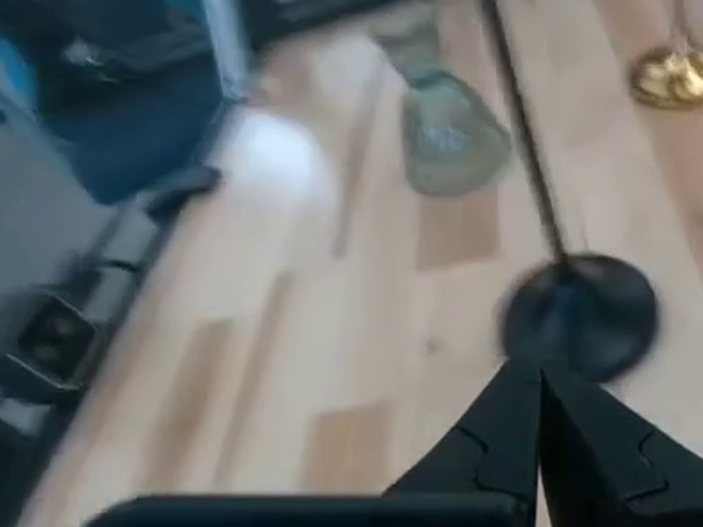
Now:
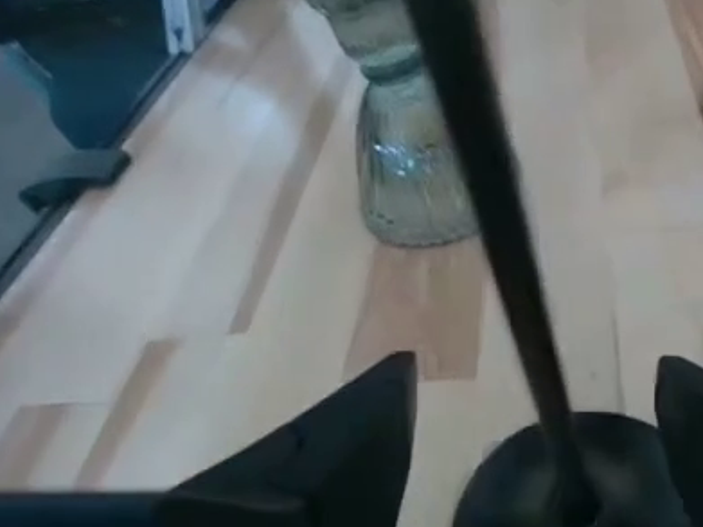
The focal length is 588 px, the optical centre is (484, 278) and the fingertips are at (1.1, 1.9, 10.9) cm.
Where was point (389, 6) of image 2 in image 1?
[424, 39]
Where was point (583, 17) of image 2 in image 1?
[545, 38]
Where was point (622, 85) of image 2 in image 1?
[576, 81]
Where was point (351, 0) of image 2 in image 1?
[403, 36]
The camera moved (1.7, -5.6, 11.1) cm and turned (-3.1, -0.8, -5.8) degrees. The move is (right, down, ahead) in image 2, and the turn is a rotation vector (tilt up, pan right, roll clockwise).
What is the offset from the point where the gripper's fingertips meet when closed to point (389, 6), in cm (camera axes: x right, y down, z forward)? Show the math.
Match in image 1: (424, 39)
Lens distortion: small
With the camera's turn undone = (424, 39) rotated by (3.1, 0.8, 5.8) degrees = (458, -3)
Parallax in x = 458 − 389 = 69 px
Pixels from centre = 458 − 484 = -26 px
Depth = (focal length × move right − pixels from centre × move ahead) ÷ parallax = (588 × 1.7 − (-26) × 11.1) ÷ 69 = (999.6 − (-288.6)) ÷ 69 = 1288.2 ÷ 69 = 18.7 cm
Right of the camera = (x − centre x) × depth ÷ focal length = (389 − 484) × 18.7 ÷ 588 = -3.0 cm
Down from the camera = (y − centre y) × depth ÷ focal length = (6 − 278) × 18.7 ÷ 588 = -8.7 cm
Offset = (right, down, depth) − fingertips = (-3.0, -8.7, 18.7) − (1.1, 1.9, 10.9) = (-4.1, -10.6, 7.8) cm
Would the fingertips close on that exact spot? no
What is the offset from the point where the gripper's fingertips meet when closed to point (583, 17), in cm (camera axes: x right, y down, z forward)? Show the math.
Match in image 1: (545, 38)
Lens distortion: small
With the camera's turn undone = (545, 38) rotated by (3.1, 0.8, 5.8) degrees = (581, 8)
Parallax in y = 8 − 17 = -9 px, too small to triangulate
Depth by eye ≈ 32.0 cm
Right of the camera = (x − centre x) × depth ÷ focal length = (583 − 484) × 32.0 ÷ 588 = 5.4 cm
Down from the camera = (y − centre y) × depth ÷ focal length = (17 − 278) × 32.0 ÷ 588 = -14.2 cm
Offset = (right, down, depth) − fingertips = (5.4, -14.2, 32.0) − (1.1, 1.9, 10.9) = (4.3, -16.1, 21.1) cm
Would the fingertips close on that exact spot? no
